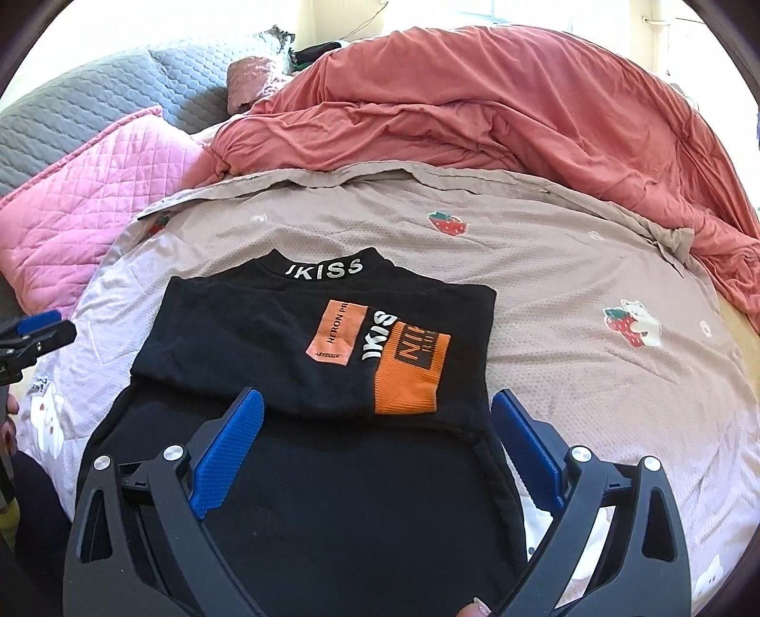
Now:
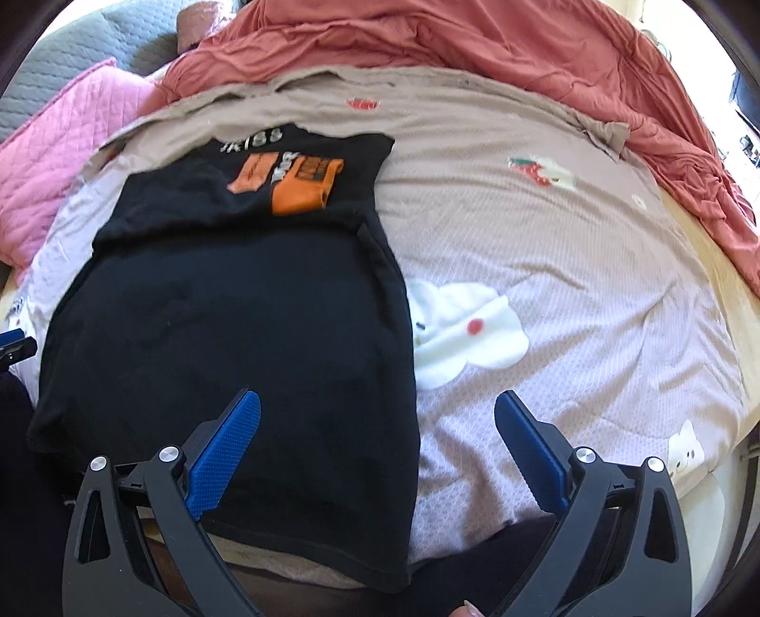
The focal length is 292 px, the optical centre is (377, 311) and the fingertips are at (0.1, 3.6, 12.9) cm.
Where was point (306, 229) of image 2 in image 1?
[412, 433]
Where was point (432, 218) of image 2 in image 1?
[543, 416]
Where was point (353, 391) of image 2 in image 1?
out of view
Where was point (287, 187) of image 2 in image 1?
[389, 375]
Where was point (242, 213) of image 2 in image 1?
[333, 411]
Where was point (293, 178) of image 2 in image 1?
[394, 359]
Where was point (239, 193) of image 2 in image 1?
[323, 364]
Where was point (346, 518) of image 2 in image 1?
out of view
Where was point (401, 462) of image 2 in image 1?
out of view
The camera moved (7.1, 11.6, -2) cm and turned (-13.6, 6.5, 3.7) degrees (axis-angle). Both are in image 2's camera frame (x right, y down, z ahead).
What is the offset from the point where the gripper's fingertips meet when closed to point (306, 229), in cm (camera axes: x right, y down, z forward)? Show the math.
In image 1: (412, 433)
Lens distortion: too large to triangulate
Depth: about 24.5 cm
Right of the camera: about -6.3 cm
Down from the camera: about -7.3 cm
Offset = (right, down, depth) - fingertips = (-6.3, -7.3, 24.5) - (0.1, 3.6, 12.9) = (-6.4, -10.9, 11.6) cm
Is that point where the fingertips would close? no
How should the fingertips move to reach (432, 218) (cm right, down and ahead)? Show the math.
In image 1: (543, 416)
Lens distortion: too large to triangulate
Depth: about 26.2 cm
Right of the camera: about 5.1 cm
Down from the camera: about -8.9 cm
Offset = (right, down, depth) - fingertips = (5.1, -8.9, 26.2) - (0.1, 3.6, 12.9) = (5.0, -12.5, 13.3) cm
Is that point where the fingertips would close? no
